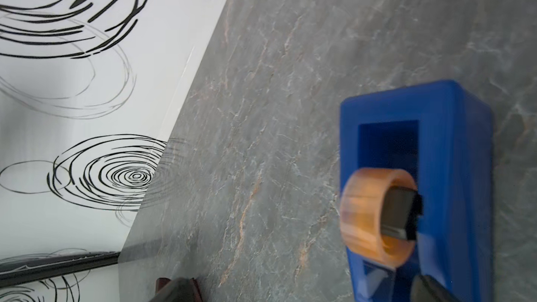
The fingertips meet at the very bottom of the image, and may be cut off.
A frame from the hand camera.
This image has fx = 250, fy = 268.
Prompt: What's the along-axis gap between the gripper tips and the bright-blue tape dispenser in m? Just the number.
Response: 0.03

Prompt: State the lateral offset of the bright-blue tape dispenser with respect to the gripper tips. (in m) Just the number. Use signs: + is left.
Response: -0.06

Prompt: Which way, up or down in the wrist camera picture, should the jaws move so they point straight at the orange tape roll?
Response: up

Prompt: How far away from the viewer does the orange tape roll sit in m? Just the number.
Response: 0.11

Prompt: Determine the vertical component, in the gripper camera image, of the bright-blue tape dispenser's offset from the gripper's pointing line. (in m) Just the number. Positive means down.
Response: -0.05

